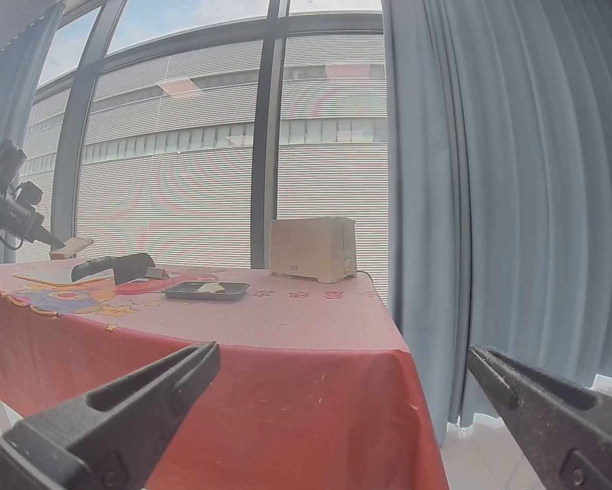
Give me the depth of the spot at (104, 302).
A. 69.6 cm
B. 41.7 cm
B. 41.7 cm
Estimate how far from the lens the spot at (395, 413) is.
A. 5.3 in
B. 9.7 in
B. 9.7 in
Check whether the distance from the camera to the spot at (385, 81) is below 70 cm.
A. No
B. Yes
A. No
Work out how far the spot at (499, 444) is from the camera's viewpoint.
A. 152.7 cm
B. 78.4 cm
B. 78.4 cm
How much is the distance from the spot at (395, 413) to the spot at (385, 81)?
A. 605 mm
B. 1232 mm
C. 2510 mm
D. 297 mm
B. 1232 mm
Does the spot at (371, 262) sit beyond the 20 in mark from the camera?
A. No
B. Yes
B. Yes
